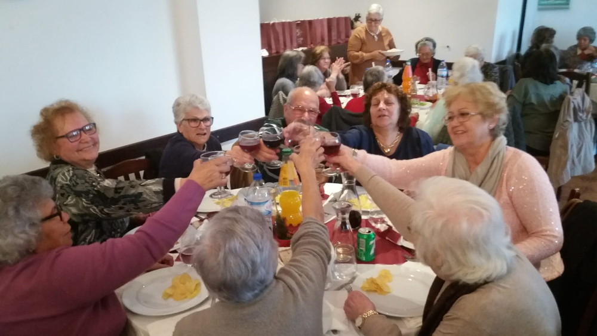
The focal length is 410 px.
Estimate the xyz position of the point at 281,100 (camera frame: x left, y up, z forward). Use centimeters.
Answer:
(17, 67, 405)

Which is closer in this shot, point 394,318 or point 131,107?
point 394,318

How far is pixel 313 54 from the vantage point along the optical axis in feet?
17.6

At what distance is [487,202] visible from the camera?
1.14 m

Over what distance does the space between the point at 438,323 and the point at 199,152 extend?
182 cm

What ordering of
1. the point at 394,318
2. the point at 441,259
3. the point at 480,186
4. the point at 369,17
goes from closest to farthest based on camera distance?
the point at 441,259
the point at 394,318
the point at 480,186
the point at 369,17

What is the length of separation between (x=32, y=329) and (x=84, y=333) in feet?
0.47

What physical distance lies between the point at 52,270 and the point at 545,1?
8.85 meters

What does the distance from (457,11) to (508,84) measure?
193 centimetres

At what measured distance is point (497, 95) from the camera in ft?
6.09

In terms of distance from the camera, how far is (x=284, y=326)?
1.02 meters

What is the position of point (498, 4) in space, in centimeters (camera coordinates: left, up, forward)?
(-311, 254, 635)

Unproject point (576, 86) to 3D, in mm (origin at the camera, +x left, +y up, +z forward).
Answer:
(-3399, 1000, 5004)

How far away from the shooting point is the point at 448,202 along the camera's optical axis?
3.79 feet

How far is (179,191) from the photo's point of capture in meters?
1.42

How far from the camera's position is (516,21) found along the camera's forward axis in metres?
7.39

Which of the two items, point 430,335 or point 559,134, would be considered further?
point 559,134

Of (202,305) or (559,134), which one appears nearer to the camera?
(202,305)

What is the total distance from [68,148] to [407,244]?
5.10ft

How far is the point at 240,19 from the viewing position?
3633 mm

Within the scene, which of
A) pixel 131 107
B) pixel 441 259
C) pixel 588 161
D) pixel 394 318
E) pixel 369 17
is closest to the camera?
pixel 441 259

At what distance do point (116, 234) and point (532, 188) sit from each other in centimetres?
188

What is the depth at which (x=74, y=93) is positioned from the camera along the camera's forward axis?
2871 mm
